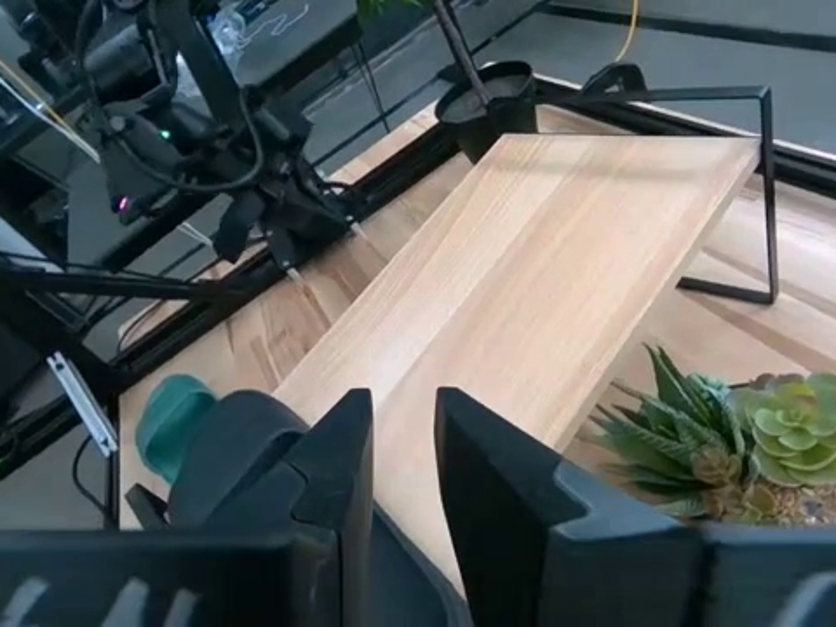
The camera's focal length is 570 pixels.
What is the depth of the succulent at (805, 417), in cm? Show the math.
True span ≈ 5.9 cm
Edge pixels: (805, 377), (805, 485)
Apparent span = 485 − 377 = 108 px
Depth = focal length × true span / apparent span = 570 × 5.9 / 108 = 31.1 cm
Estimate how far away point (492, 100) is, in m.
0.673
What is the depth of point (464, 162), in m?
0.783
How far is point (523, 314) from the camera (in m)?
0.343
